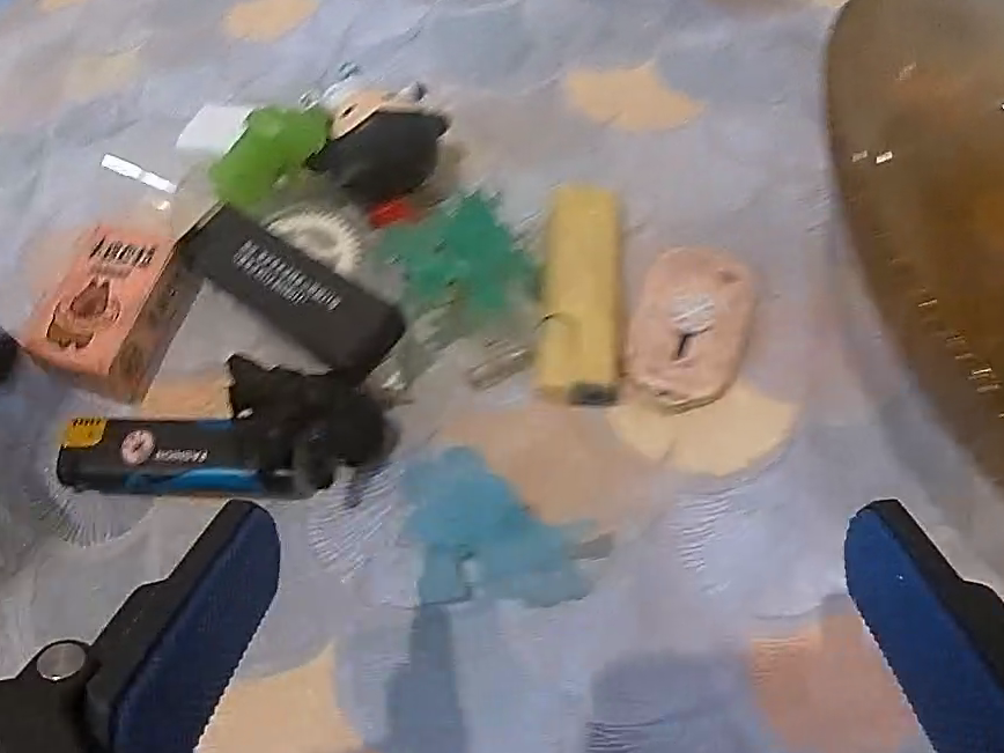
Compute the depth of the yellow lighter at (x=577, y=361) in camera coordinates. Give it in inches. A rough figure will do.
Roughly 8 in from the viewpoint.
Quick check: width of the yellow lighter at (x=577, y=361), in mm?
About 24 mm.
